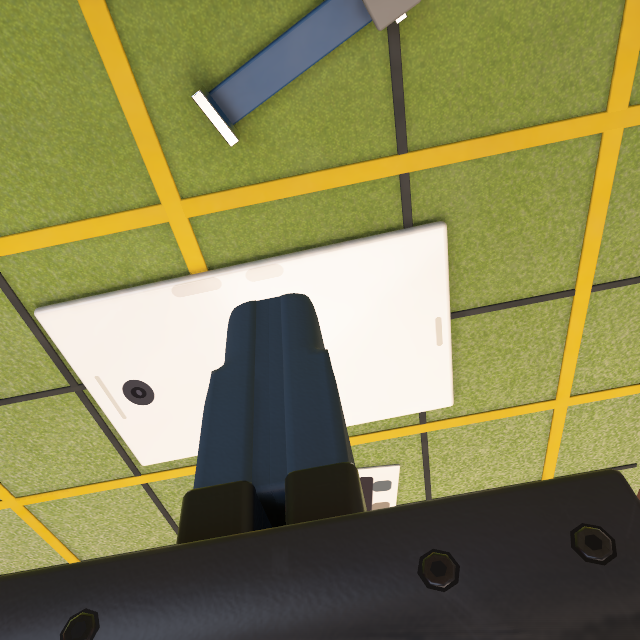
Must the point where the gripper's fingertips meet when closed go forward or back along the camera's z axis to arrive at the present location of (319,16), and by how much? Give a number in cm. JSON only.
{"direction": "forward", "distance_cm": 18.1}

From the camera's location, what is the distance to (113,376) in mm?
478

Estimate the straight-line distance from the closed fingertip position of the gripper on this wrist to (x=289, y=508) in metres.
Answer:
0.061

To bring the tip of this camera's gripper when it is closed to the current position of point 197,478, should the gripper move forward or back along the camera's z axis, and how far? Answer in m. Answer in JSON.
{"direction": "back", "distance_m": 0.049}

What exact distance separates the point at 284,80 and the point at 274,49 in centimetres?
1.9

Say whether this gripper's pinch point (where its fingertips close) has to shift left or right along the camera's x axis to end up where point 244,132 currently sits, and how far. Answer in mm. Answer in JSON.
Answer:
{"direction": "left", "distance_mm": 45}

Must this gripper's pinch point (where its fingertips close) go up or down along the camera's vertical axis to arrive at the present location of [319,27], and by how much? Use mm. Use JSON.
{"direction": "up", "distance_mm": 194}

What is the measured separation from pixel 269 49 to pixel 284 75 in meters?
0.018

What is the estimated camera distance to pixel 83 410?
1.695ft

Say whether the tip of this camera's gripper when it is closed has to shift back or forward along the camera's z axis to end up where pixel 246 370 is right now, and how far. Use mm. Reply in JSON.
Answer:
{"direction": "back", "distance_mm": 32}

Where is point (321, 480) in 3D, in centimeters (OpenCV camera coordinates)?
(0.0, 2.4, 7.5)

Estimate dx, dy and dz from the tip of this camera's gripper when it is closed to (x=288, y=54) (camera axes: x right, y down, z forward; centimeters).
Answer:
(-1.2, -18.1, 19.2)

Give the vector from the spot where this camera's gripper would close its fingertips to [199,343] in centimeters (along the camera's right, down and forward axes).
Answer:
(-10.3, 1.3, 33.1)

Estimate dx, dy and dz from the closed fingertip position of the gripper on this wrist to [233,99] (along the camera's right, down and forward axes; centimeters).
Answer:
(-5.0, -15.8, 20.7)

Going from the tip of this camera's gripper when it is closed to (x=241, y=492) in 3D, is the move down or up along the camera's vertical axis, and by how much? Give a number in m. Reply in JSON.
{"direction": "down", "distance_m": 0.018}

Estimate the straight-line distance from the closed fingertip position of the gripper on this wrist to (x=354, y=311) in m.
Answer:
0.326

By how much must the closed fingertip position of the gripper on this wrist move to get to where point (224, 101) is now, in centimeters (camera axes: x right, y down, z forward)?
(-5.6, -15.7, 20.7)

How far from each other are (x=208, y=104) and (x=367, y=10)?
11.3 centimetres

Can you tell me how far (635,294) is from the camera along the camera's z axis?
18.99 inches

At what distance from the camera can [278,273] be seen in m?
0.421
